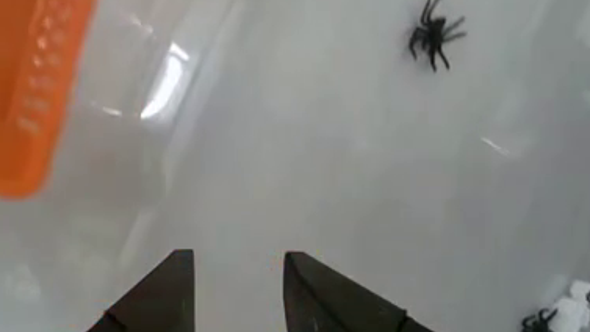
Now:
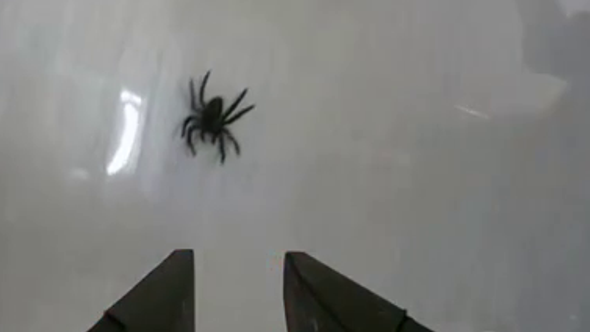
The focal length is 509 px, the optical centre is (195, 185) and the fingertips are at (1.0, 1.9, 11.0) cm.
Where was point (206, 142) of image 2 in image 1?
[425, 51]
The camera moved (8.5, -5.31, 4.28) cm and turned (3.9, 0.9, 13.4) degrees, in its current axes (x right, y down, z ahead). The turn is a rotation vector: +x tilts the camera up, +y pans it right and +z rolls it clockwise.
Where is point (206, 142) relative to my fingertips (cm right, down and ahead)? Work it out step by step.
In image 1: (425, 51)
Lens distortion: small
Corrected for the turn = (425, 51) rotated by (-3.9, -0.9, -13.4) degrees = (379, 41)
Parallax in x = 379 - 206 = 173 px
Pixels from centre = 379 - 195 = 184 px
Depth = (focal length * move right - pixels from centre * move ahead) / parallax = (509 * 8.5 - 184 * 4.28) / 173 = (4326.5 - 787.52) / 173 = 3538.98 / 173 = 20.5 cm
Right of the camera = (x - centre x) * depth / focal length = (206 - 195) * 20.5 / 509 = 0.4 cm
Down from the camera = (y - centre y) * depth / focal length = (142 - 185) * 20.5 / 509 = -1.7 cm
From the fingertips = (right, down, depth) - fingertips = (0.4, -1.7, 20.5) - (1.0, 1.9, 11.0) = (-0.6, -3.6, 9.5) cm
Would the fingertips close on that exact spot? no
